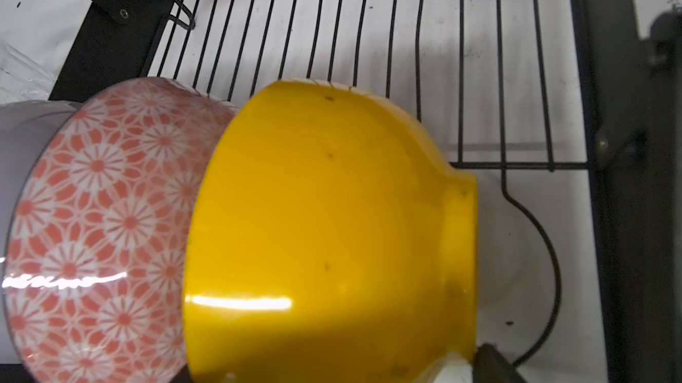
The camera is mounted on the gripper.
1. Which side should the gripper move toward to decrease its distance from the dish rack at (244, 1)?
left
2. Along the camera's depth axis, is the dish rack at (244, 1) closer or farther than the yellow bowl at (330, 309)?
farther
3. Which direction, right or left, gets the yellow bowl at (330, 309) over to the pink-patterned bowl at (91, 284)?
left
4. To get to the pink-patterned bowl at (91, 284), what vertical direction in the photo does the dish rack at (244, 1) need to move in?
down
5. quick one: in the image, would the dish rack at (244, 1) go down or up to get to the yellow bowl at (330, 309)?
down
6. Camera-relative depth: does the dish rack at (244, 1) move closer or farther to get to the pink-patterned bowl at (91, 284)?
closer
